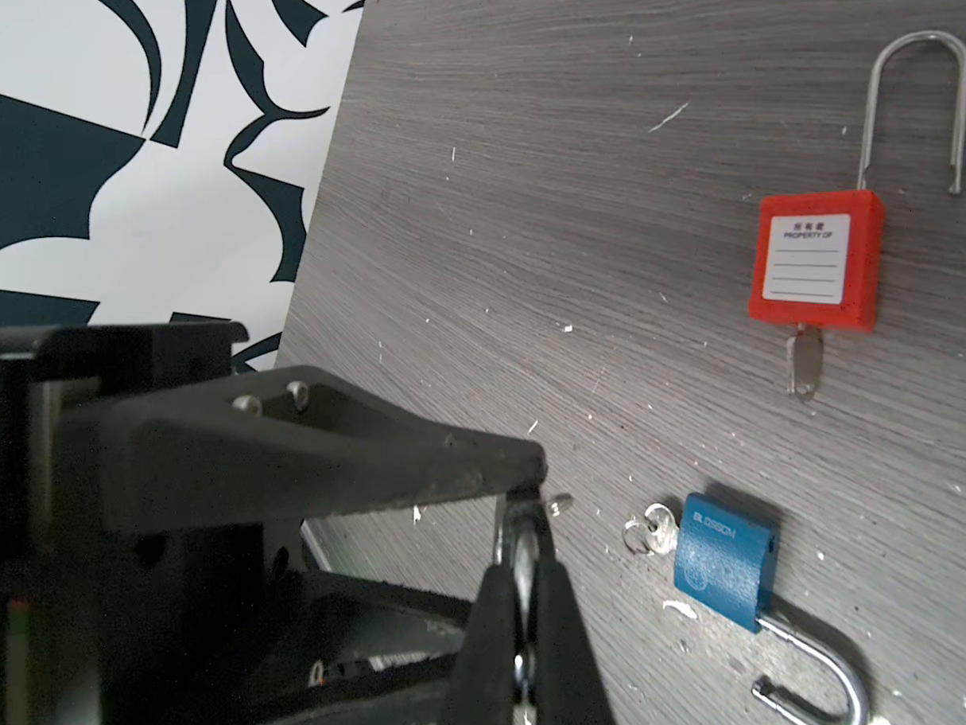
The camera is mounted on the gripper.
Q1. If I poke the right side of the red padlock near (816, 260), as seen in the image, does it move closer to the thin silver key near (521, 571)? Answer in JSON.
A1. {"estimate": "yes"}

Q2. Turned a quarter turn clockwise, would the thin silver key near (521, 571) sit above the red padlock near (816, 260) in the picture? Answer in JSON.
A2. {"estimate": "yes"}

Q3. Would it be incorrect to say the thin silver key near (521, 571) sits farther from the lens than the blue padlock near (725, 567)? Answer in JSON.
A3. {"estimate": "yes"}

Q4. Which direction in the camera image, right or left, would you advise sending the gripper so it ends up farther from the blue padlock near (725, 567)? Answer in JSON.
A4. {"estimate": "left"}

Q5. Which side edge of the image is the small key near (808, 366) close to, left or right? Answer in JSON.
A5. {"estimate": "right"}

